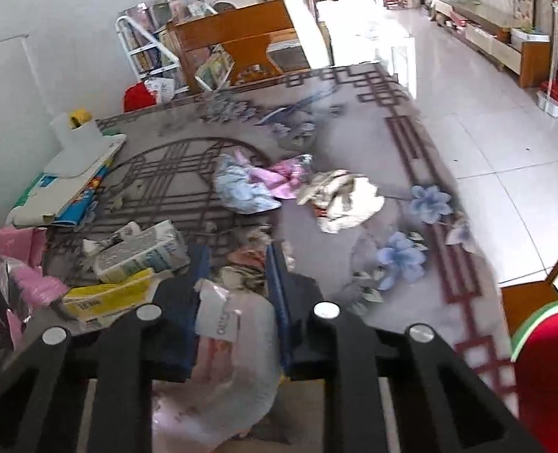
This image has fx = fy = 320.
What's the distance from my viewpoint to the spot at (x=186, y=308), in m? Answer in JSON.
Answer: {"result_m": 0.082}
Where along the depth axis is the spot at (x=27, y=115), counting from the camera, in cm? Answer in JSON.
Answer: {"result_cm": 58.9}
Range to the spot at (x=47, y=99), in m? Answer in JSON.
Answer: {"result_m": 0.560}
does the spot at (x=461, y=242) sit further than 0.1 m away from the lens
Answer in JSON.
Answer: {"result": true}
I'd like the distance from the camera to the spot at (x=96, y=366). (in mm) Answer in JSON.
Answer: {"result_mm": 63}
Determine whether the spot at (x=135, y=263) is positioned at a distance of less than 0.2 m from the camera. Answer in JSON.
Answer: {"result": false}
